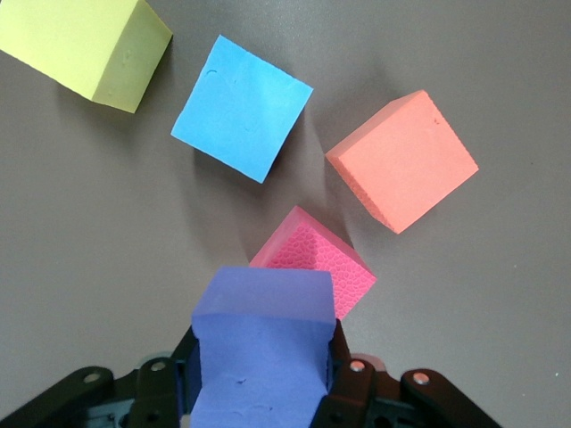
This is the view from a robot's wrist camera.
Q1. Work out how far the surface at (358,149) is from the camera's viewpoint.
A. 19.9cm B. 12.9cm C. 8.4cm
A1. A.

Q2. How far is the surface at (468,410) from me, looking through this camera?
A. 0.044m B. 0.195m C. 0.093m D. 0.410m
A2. C.

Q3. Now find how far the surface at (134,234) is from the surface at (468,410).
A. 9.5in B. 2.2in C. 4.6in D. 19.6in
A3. A.

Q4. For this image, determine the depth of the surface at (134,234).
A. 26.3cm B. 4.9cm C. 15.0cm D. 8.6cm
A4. A.

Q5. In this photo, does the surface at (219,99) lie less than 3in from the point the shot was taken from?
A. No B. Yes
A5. A.

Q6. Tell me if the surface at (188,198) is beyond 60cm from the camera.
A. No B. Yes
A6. A.

